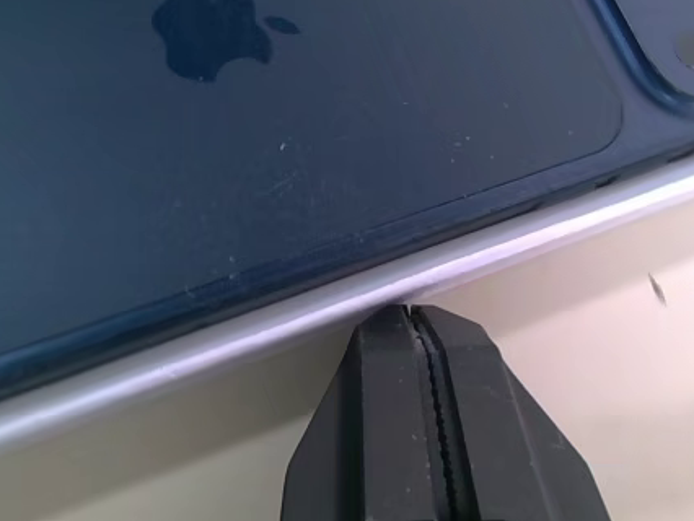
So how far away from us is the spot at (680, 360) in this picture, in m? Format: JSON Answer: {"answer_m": 0.116}
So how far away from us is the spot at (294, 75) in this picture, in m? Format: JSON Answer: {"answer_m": 0.090}
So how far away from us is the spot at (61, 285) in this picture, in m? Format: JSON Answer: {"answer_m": 0.078}
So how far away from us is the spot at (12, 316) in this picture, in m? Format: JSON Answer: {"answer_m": 0.076}
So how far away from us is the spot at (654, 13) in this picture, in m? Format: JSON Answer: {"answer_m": 0.100}
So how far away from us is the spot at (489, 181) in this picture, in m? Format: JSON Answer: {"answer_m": 0.090}
